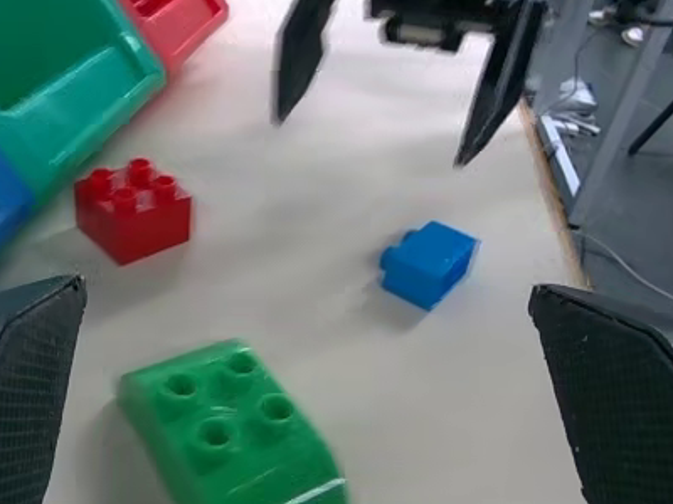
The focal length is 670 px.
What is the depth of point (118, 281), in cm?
21.9
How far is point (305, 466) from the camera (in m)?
0.142
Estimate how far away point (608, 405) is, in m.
0.081
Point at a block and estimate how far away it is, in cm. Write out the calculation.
Location: (258, 484)
Edges: (170, 494), (303, 418)
Size in the image = sqrt((303 - 170)^2 + (494 - 418)^2) = 153 px
Actual size ≈ 3.4 cm
Depth = focal length * actual size / size in the image = 670 * 3.4 / 153 = 14.9 cm
